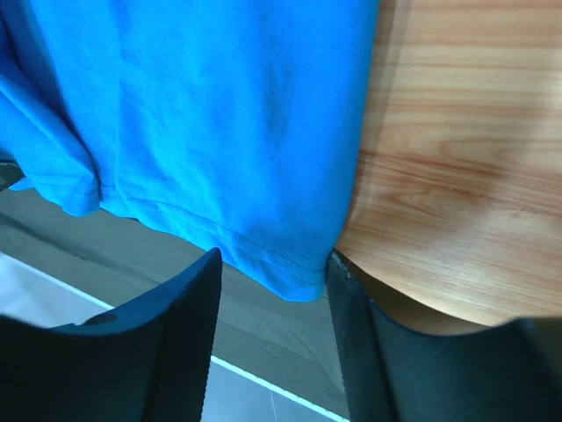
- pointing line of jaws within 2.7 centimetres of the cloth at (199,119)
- No.
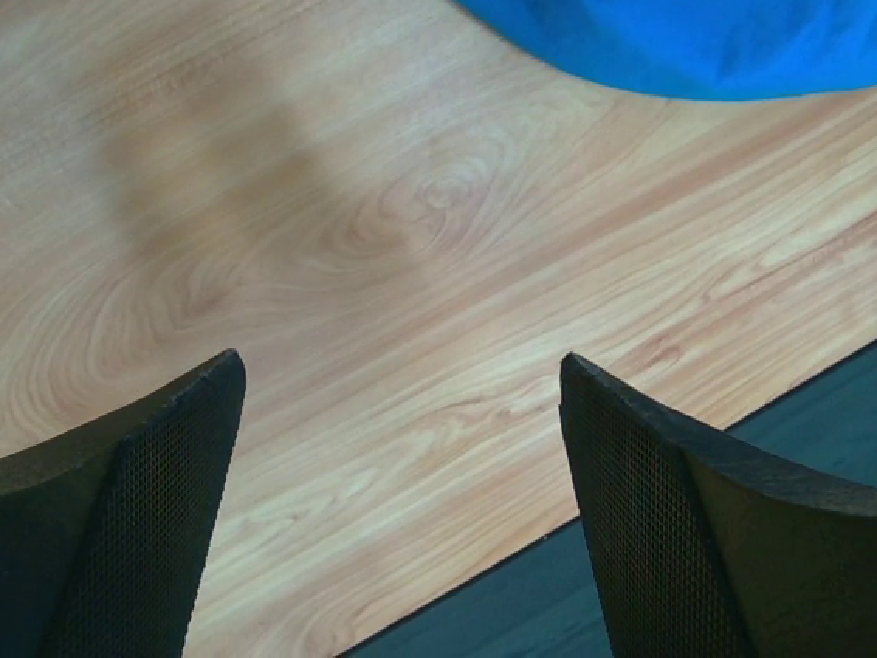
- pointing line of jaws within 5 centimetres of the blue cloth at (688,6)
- No.
